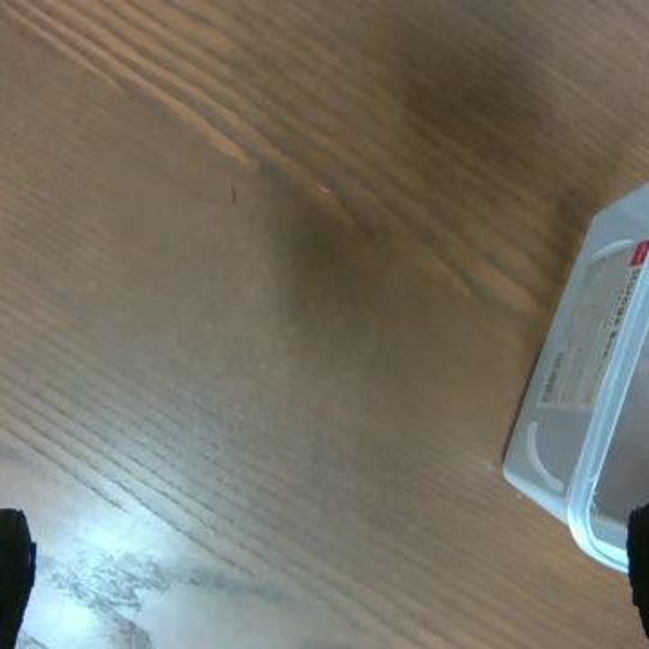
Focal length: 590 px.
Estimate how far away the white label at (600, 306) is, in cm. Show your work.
Actual span ≈ 7.8 cm
Edge pixels: (563, 405), (625, 243)
Apparent span = √((625 − 563)² + (405 − 243)²) = 173 px
Depth = focal length × actual span ÷ apparent span = 590 × 7.8 ÷ 173 = 26.6 cm
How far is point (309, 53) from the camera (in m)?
0.315
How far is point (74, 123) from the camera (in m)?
0.295
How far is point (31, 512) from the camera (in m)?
0.280
